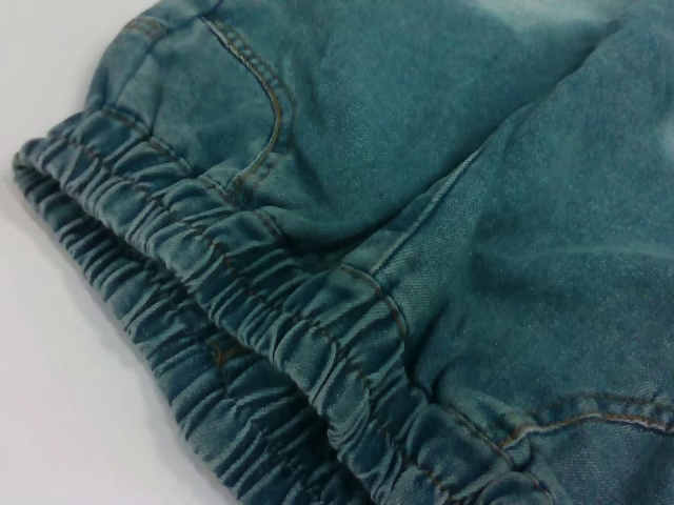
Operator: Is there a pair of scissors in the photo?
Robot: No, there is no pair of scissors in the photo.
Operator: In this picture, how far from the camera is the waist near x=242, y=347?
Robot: Maybe 22.2cm.
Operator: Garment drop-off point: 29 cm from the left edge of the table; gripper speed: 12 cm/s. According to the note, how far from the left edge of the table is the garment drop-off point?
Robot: The garment drop-off point is 29 cm from the left edge of the table.
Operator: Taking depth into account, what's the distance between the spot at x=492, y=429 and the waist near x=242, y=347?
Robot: Around 8.8cm, point to point.
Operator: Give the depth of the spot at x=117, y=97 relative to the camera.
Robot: I'd estimate 26.4cm.
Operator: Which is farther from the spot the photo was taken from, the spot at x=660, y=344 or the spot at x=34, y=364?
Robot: The spot at x=660, y=344 sits farther back.
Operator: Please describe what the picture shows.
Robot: The picture shows a close view of a blue-green denim garment with a gathered elastic waistband and brown stitching, lying on a plain pale surface.
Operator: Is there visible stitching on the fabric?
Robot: Yes, lines of stitching are visible on the fabric.
